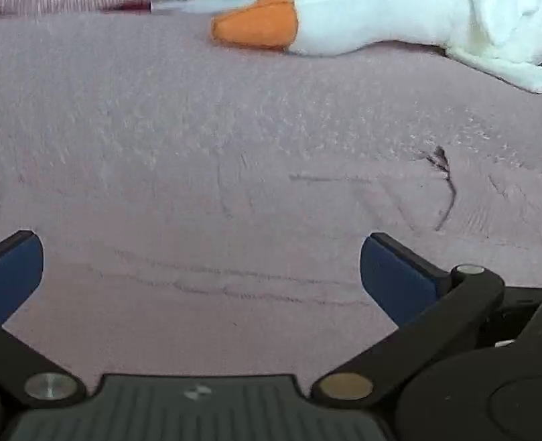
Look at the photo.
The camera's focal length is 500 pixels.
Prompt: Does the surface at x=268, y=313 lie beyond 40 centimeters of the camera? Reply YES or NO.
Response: NO

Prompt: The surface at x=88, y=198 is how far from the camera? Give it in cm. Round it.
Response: 32 centimeters

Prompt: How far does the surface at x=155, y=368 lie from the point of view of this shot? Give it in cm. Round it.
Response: 22 centimeters

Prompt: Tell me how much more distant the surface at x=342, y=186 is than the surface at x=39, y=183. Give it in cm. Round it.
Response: 7 centimeters

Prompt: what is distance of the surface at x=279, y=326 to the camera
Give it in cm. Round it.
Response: 26 centimeters

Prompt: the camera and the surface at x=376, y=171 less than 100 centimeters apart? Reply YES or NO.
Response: YES

